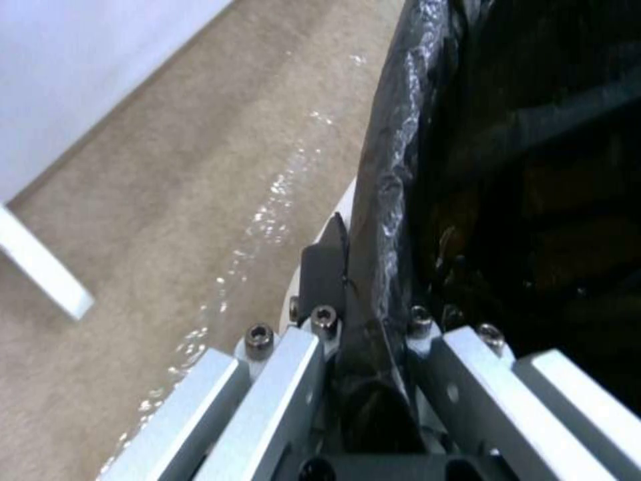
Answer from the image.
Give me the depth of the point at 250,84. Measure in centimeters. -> 55.2 centimeters.
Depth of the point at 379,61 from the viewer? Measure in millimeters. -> 642 millimeters.
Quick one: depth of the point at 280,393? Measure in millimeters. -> The depth is 73 millimeters.
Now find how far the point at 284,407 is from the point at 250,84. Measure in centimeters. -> They're about 54.4 centimeters apart.
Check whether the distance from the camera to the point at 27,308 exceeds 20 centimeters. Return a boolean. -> True
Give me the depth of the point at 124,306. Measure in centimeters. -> Looks like 38.9 centimeters.
